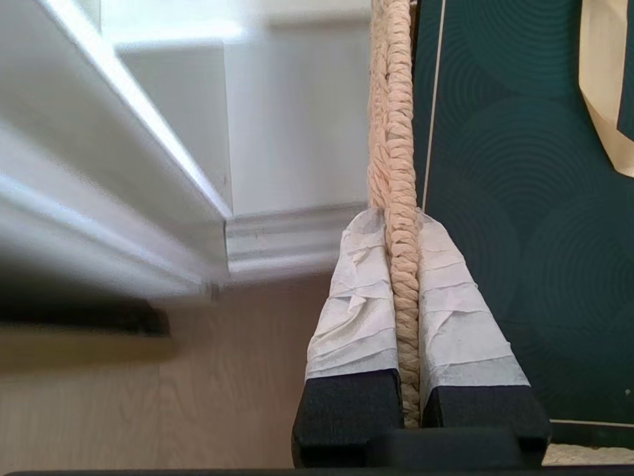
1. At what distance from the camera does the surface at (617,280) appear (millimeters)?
190 mm
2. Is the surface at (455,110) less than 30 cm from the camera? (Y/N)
Y
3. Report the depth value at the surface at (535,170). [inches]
7.3 in
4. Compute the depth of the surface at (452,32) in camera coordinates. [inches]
7.2 in
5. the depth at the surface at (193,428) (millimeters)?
742 mm
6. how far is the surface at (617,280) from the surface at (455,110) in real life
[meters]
0.111 m
